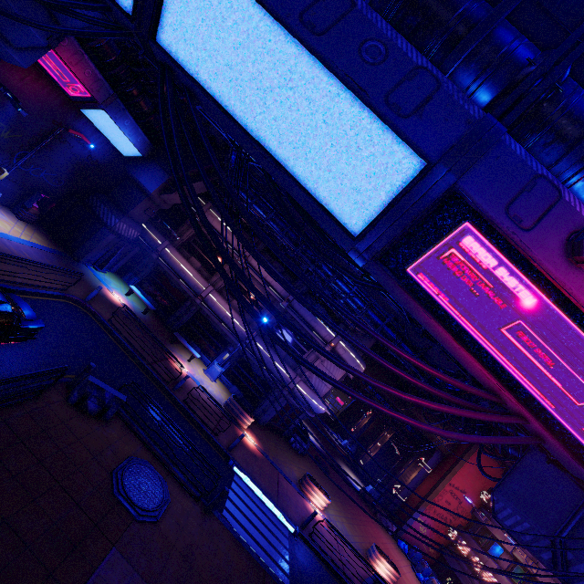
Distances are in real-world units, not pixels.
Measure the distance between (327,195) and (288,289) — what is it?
1.57 m

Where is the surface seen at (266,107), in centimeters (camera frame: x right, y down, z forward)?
(-37, -272, 430)

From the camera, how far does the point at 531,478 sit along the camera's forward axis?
11.8m

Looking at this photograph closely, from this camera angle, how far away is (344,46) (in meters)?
3.64

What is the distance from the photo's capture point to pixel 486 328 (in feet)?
13.5

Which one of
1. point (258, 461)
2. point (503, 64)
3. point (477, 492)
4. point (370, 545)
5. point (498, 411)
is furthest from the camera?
point (477, 492)

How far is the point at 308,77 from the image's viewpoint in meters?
3.86

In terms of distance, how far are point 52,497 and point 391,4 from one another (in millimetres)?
11662

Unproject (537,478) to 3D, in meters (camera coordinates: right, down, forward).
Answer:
(9.75, 7.42, 11.62)

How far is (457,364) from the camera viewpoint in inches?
339

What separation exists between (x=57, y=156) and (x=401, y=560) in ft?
127

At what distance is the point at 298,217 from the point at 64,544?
18600 millimetres

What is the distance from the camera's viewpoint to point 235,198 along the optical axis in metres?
4.73

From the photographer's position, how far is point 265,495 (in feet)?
48.9

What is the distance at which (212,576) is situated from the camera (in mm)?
8695

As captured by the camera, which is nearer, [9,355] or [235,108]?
[235,108]

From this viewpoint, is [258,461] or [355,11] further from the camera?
[258,461]

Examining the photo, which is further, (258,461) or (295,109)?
(258,461)

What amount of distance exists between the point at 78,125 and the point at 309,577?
25.6 meters

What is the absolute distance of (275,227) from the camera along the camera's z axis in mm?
16641

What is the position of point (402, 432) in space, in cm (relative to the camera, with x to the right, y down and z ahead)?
(1335, 1697, 3516)

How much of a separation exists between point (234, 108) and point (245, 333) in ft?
63.2

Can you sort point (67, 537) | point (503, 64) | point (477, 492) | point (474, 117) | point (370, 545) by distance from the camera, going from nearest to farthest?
point (474, 117) → point (503, 64) → point (67, 537) → point (370, 545) → point (477, 492)
